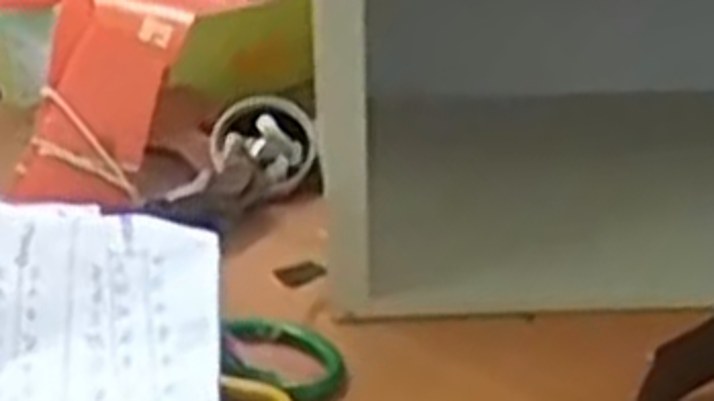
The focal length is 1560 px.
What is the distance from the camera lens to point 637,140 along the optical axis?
1.209 m

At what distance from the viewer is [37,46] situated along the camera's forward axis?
3.606ft

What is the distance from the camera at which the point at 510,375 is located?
2.484ft

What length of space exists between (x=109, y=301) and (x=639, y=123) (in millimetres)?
583

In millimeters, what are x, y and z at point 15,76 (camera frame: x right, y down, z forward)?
(-246, -89, 1151)

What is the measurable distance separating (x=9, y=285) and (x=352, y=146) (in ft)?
0.629

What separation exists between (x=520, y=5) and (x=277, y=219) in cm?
24.1

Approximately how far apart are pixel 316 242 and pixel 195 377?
0.218 meters

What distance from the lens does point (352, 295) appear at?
839mm

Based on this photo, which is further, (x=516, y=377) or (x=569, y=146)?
(x=569, y=146)

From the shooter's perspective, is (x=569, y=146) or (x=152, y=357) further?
(x=569, y=146)

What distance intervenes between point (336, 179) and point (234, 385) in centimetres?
13.6

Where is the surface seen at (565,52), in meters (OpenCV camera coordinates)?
(0.145, -0.103, 1.086)

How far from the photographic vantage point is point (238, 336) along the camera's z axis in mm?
818

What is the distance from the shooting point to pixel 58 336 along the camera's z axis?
0.708m

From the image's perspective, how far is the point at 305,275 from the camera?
2.856ft

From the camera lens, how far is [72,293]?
715 millimetres

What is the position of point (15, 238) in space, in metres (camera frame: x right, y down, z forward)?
(-0.156, 0.018, 0.726)

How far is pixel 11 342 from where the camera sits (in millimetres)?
708

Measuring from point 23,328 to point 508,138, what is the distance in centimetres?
61.4
